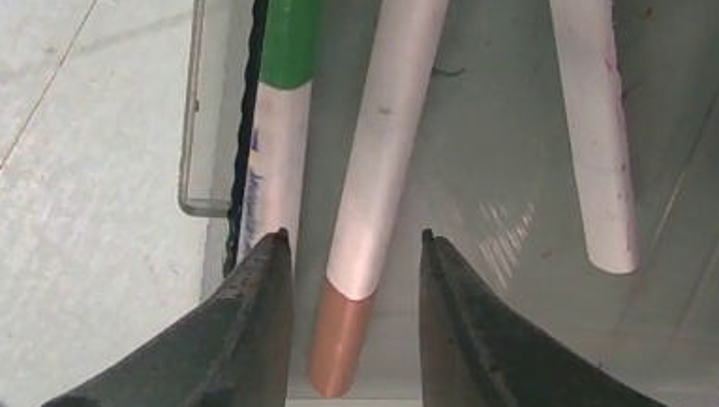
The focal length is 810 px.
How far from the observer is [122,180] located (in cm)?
18.0

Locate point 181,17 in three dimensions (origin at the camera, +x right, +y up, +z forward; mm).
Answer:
(-37, 38, 164)

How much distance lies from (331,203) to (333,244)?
11 mm

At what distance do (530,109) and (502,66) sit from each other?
1.4cm

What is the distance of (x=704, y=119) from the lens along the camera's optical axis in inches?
7.79

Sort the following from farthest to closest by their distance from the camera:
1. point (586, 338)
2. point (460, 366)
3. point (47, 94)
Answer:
point (586, 338)
point (47, 94)
point (460, 366)

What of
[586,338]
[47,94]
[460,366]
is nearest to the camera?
[460,366]

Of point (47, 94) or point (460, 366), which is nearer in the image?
point (460, 366)

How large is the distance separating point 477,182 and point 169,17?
82mm

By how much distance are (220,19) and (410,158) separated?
81 mm

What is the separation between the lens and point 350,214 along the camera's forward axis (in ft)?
0.586

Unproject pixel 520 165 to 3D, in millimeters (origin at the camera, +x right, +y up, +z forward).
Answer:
(39, 9, 196)

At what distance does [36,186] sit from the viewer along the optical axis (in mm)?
177

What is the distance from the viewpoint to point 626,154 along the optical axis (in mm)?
180

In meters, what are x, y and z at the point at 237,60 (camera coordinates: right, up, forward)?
(-0.018, 0.021, 0.120)

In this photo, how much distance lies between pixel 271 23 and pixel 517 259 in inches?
3.71

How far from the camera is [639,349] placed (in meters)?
0.232

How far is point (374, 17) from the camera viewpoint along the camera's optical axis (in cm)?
17.1

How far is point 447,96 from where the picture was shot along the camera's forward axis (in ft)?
0.602

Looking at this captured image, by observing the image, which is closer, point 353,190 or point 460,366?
point 460,366

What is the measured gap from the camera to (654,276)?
22.0cm

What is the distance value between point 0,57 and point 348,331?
0.096 meters
